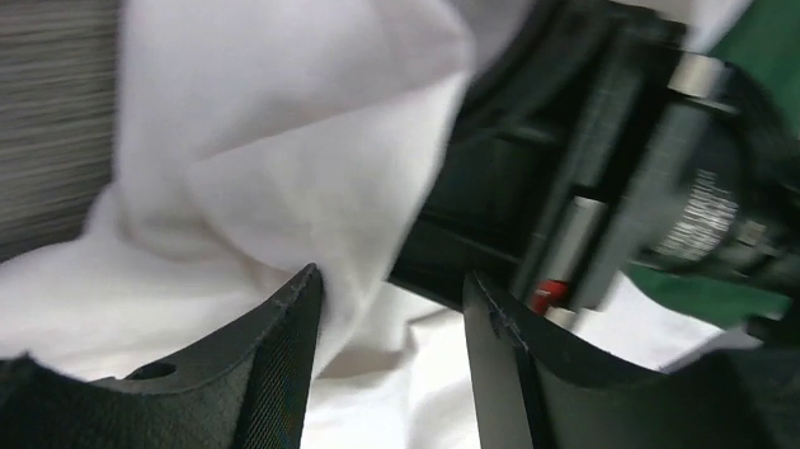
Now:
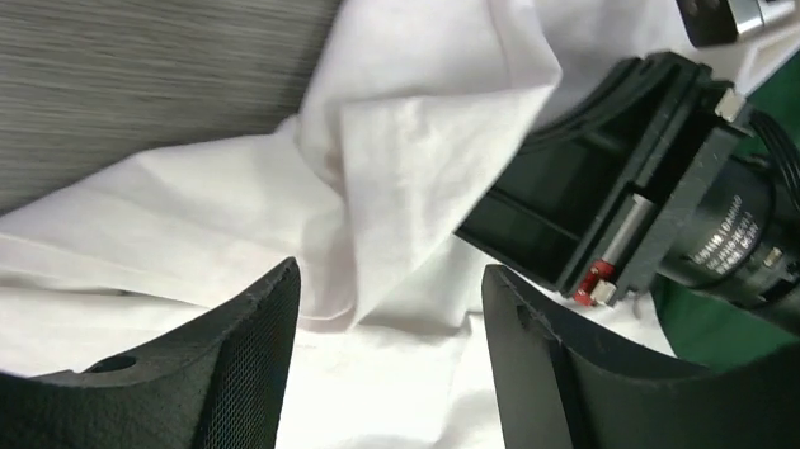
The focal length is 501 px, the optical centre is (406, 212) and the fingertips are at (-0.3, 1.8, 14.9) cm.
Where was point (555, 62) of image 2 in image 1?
[458, 23]
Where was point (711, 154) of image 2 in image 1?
[671, 137]
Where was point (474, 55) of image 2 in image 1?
[342, 30]
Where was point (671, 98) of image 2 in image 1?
[610, 67]
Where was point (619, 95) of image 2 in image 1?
[542, 68]
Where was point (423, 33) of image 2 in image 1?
[262, 13]
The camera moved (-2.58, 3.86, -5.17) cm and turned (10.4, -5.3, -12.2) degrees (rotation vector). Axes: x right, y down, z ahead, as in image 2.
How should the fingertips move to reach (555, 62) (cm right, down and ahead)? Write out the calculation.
In image 1: (458, 23)
Lens distortion: small
Corrected for the turn = (458, 23) rotated by (-10.4, 5.3, 12.2) degrees = (530, 138)
Shift in y = 138 − 62 = 76 px
Pixels from centre = 138 − 212 = -74 px
Depth = (focal length × move down − pixels from centre × move ahead) ÷ shift = (501 × 3.86 − (-74) × (-5.17)) ÷ 76 = (1933.86 − 382.58) ÷ 76 = 1551.28 ÷ 76 = 20.4 cm
Right of the camera = (x − centre x) × depth ÷ focal length = (555 − 406) × 20.4 ÷ 501 = 6.1 cm
Down from the camera = (y − centre y) × depth ÷ focal length = (62 − 212) × 20.4 ÷ 501 = -6.1 cm
From the fingertips = (right, down, depth) − fingertips = (6.1, -6.1, 20.4) − (-0.3, 1.8, 14.9) = (6.4, -7.9, 5.5) cm
Is that point where the fingertips would close? no
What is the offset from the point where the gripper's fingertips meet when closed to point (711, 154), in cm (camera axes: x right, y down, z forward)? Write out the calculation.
In image 1: (671, 137)
Lens distortion: small
Corrected for the turn = (671, 137) rotated by (-10.4, 5.3, 12.2) degrees = (734, 292)
Shift in y = 292 − 154 = 138 px
Pixels from centre = 292 − 212 = 80 px
Depth = (focal length × move down − pixels from centre × move ahead) ÷ shift = (501 × 3.86 − 80 × (-5.17)) ÷ 138 = (1933.86 − (-413.6)) ÷ 138 = 2347.46 ÷ 138 = 17.0 cm
Right of the camera ≈ 10.5 cm
Down from the camera ≈ -2.0 cm
From the fingertips = (right, down, depth) − fingertips = (10.5, -2.0, 17.0) − (-0.3, 1.8, 14.9) = (10.8, -3.8, 2.1) cm
Is that point where the fingertips would close? no
